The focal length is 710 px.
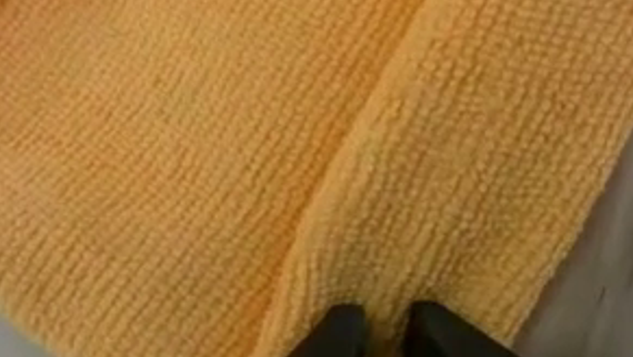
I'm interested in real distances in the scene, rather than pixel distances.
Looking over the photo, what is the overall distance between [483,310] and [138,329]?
52 mm

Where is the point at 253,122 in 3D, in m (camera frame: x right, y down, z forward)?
(-0.010, -0.009, 0.111)

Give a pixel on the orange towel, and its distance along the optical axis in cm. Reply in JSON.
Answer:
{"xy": [375, 262], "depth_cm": 9.7}

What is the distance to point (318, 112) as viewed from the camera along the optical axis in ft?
0.359

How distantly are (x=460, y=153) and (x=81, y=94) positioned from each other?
0.066m

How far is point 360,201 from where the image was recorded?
0.317 ft

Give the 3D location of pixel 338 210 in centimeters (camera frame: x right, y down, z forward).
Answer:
(0.3, 0.4, 9.8)

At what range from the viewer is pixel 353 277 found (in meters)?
0.098

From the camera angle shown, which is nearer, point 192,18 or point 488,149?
point 488,149

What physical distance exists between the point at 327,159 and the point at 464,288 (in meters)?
0.028

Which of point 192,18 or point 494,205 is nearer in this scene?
point 494,205

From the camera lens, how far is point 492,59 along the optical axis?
95 mm

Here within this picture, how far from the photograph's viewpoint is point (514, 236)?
0.095 m

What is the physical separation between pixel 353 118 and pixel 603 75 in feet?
0.118

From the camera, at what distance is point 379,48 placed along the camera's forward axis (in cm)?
10.9

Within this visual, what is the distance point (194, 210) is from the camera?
4.33 inches

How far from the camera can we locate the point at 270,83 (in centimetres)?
11.2
